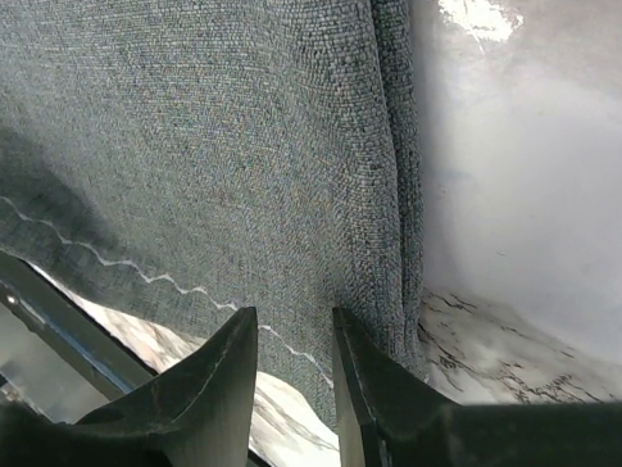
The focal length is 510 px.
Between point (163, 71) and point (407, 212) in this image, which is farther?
point (163, 71)

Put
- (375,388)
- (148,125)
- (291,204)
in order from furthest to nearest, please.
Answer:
1. (148,125)
2. (291,204)
3. (375,388)

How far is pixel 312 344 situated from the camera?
177 mm

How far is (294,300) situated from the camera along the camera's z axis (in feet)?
0.570

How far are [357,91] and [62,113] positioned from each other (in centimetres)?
15.0

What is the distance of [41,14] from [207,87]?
77 millimetres

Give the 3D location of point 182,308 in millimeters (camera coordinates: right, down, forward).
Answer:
(-56, 33, 221)

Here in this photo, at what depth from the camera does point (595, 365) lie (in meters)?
0.123

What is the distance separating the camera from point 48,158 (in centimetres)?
23.6

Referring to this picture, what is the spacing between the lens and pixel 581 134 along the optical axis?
0.097 metres

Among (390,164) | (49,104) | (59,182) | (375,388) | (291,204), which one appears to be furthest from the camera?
(59,182)

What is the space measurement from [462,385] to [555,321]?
0.045 metres

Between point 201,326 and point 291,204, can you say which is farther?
point 201,326

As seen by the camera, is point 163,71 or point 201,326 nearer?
point 163,71

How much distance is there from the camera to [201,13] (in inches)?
5.16

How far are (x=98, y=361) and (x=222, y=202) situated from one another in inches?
12.03

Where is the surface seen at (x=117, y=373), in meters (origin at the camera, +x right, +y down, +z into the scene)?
(-0.156, 0.113, 0.400)

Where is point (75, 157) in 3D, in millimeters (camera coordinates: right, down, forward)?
(-102, -33, 219)

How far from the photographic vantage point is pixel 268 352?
0.635 feet

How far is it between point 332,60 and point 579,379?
0.101 meters

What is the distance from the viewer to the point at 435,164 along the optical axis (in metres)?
0.120

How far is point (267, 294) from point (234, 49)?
8.7cm

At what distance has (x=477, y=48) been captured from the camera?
100 millimetres
